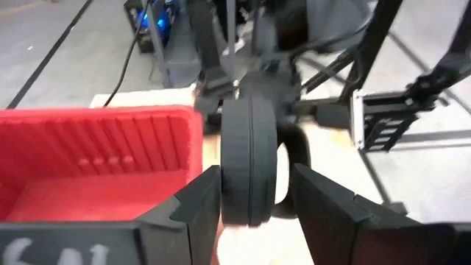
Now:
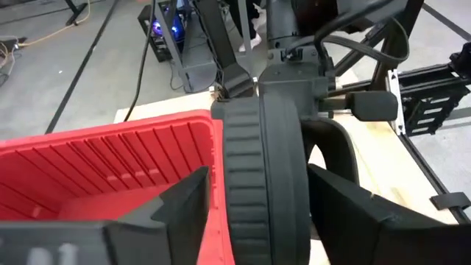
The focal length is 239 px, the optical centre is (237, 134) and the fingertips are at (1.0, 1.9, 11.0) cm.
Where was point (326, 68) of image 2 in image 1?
[296, 80]
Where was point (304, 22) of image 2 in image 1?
[283, 39]
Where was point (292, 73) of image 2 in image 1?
[269, 81]
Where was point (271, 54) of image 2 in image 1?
[252, 61]
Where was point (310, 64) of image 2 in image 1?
[284, 75]
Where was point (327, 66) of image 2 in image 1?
[296, 79]
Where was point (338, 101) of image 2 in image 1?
[305, 110]
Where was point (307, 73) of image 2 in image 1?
[281, 83]
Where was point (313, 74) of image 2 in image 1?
[285, 84]
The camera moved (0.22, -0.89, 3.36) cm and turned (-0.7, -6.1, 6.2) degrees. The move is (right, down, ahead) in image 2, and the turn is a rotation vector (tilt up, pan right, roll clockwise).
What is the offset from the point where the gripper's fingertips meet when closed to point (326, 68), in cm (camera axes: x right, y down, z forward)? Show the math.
Match in image 1: (296, 80)
Lens distortion: small
Without the rotation = (296, 80) rotated by (0.7, 6.1, -6.2) degrees = (317, 67)
Shift in x = 317 - 326 = -9 px, too small to triangulate
Estimated depth ≈ 20.9 cm
Right of the camera = (x - centre x) * depth / focal length = (326 - 237) * 20.9 / 239 = 7.8 cm
Down from the camera = (y - centre y) * depth / focal length = (68 - 134) * 20.9 / 239 = -5.8 cm
From the fingertips = (right, down, depth) - fingertips = (7.8, -5.8, 20.9) - (1.0, 1.9, 11.0) = (6.8, -7.7, 9.9) cm
Between the fingers? no
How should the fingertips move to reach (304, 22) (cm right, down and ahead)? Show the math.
Match in image 1: (283, 39)
Lens distortion: small
Without the rotation = (283, 39) rotated by (0.7, 6.1, -6.2) degrees = (299, 27)
Shift in x = 299 - 304 = -5 px, too small to triangulate
Estimated depth ≈ 22.0 cm
Right of the camera = (x - centre x) * depth / focal length = (304 - 237) * 22.0 / 239 = 6.2 cm
Down from the camera = (y - centre y) * depth / focal length = (22 - 134) * 22.0 / 239 = -10.3 cm
From the fingertips = (right, down, depth) - fingertips = (6.2, -10.3, 22.0) - (1.0, 1.9, 11.0) = (5.2, -12.2, 11.0) cm
Between the fingers? no
